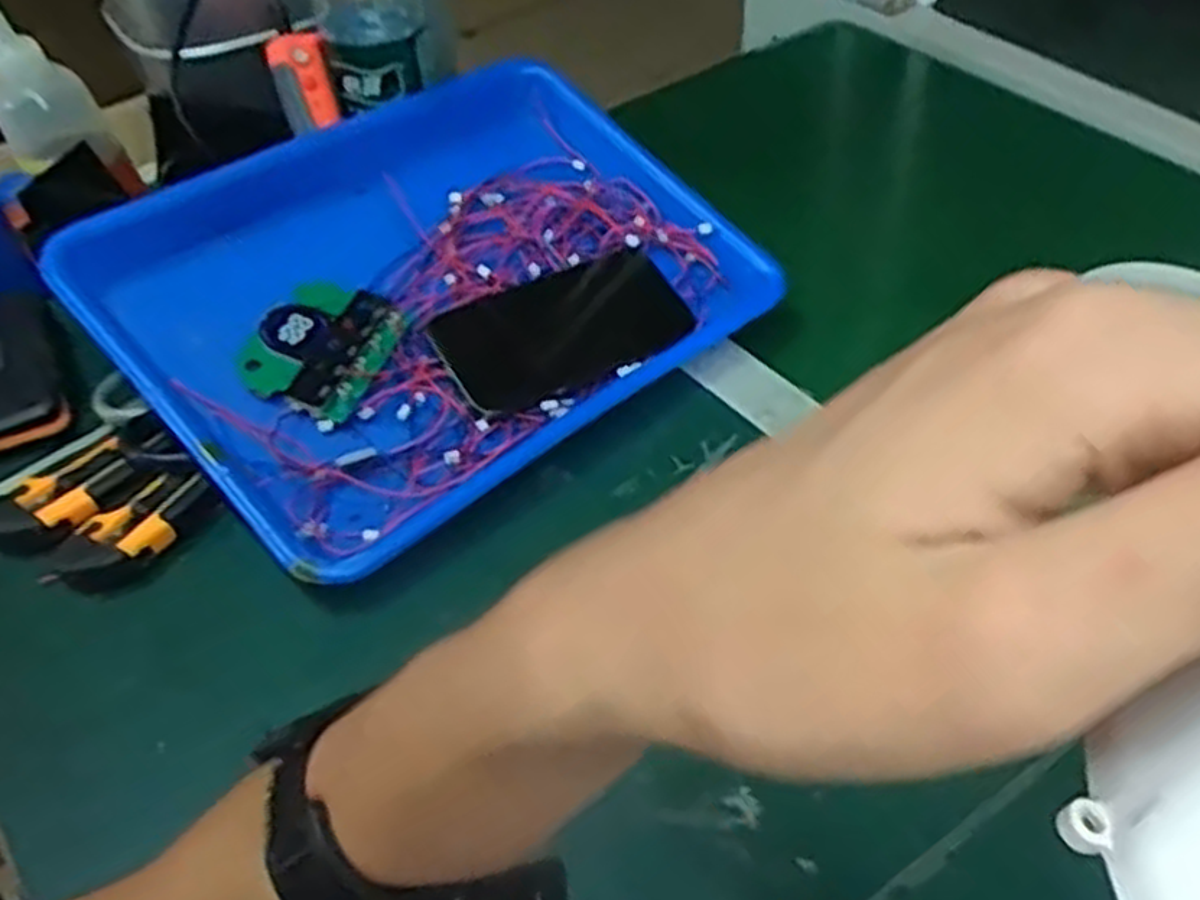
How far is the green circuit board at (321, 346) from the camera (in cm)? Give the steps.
Endpoints: (371, 292), (291, 409)
Actual span ≈ 7.7 cm
Apparent span = √((371 − 291)² + (409 − 292)²) = 142 px
Focal length ≈ 990 px
Distance from the camera = focal length × actual span ÷ apparent span = 990 × 7.7 ÷ 142 = 53.7 cm
